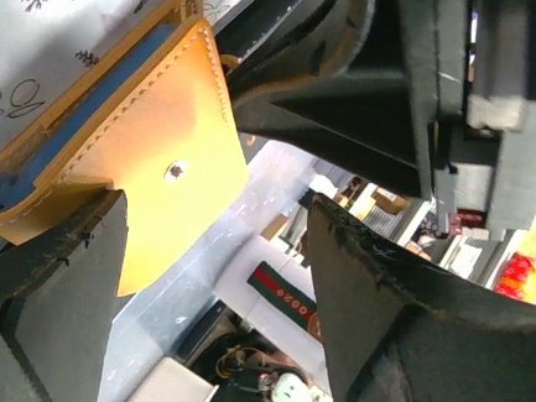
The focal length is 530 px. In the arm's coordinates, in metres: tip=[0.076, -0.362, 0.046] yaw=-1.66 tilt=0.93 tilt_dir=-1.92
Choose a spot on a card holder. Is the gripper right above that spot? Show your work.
Card holder: at (134, 134)
Where the gripper would land: (155, 160)
Gap right in the image ≈ -0.003 m
Gap up in the image ≈ 0.018 m
Image right, in the arm's axes = (cos(yaw), sin(yaw)) = (cos(-1.66), sin(-1.66)) = (-0.089, -0.996)
Image up, in the arm's axes = (-sin(yaw), cos(yaw)) = (0.996, -0.089)
Move = gap right · image right + gap up · image up = -0.003 · (-0.089, -0.996) + 0.018 · (0.996, -0.089) = (0.018, 0.001) m
New position = tip + move = (0.076, -0.362) + (0.018, 0.001) = (0.094, -0.361) m
Length of the move = √(0.018² + 0.001²) = 0.018 m
Lined up (within 0.02 m)? 0.018 < 0.02, so yes
